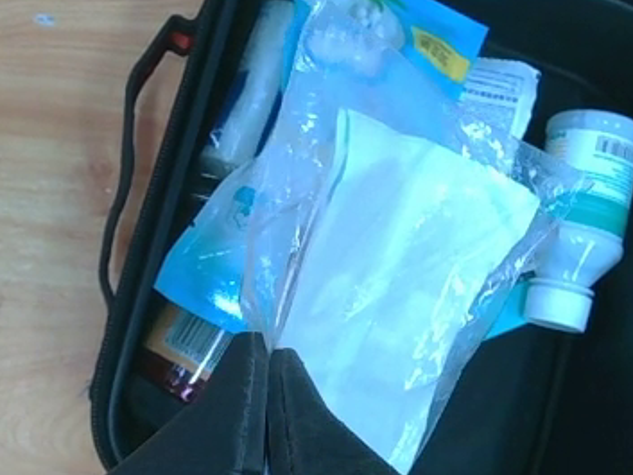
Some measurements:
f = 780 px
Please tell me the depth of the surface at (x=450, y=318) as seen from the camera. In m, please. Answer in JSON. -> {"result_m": 0.175}
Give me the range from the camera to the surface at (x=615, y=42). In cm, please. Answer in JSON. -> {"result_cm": 36.2}
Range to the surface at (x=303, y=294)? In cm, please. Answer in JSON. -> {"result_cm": 15.3}
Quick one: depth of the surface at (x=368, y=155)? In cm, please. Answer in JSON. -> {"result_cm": 15.8}
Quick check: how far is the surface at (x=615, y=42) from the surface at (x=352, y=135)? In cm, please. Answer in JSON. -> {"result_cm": 25.2}
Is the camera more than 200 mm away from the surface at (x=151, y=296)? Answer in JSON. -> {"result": true}
